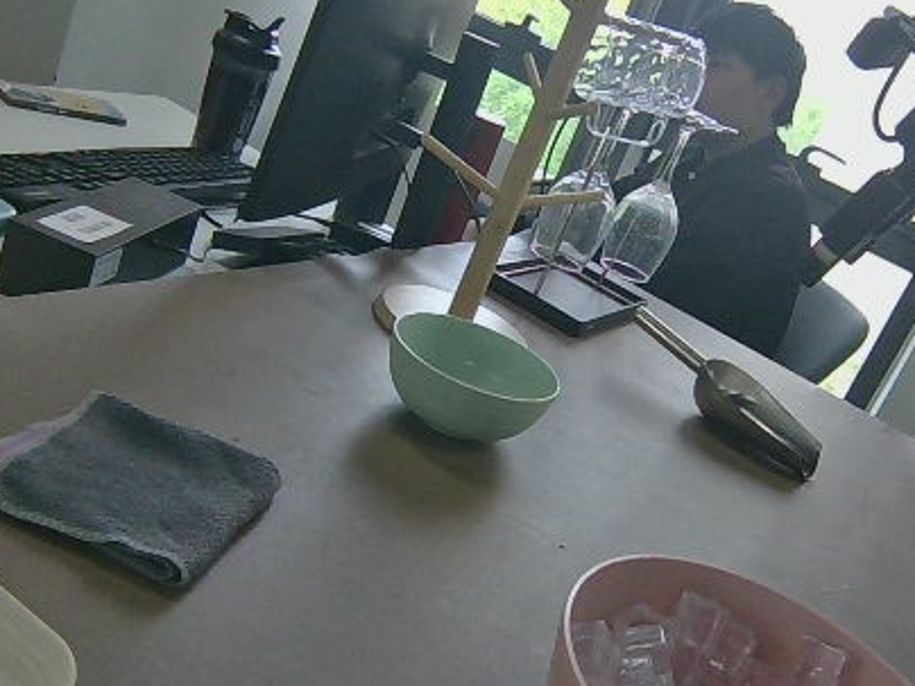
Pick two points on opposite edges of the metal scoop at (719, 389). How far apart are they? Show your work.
True size ≈ 24.0 cm
Edge pixels: (639, 309), (807, 477)
Size in the image = sqrt((807 - 639)^2 + (477 - 309)^2) = 238 px
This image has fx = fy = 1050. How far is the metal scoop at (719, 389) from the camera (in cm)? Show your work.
Depth = focal length * true size / size in the image = 1050 * 24.0 / 238 = 105.9 cm
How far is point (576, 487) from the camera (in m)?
0.787
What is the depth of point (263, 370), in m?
0.756
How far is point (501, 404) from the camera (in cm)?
73.8
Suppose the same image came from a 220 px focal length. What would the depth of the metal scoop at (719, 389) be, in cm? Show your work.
Depth = focal length * true size / size in the image = 220 * 24.0 / 238 = 22.2 cm
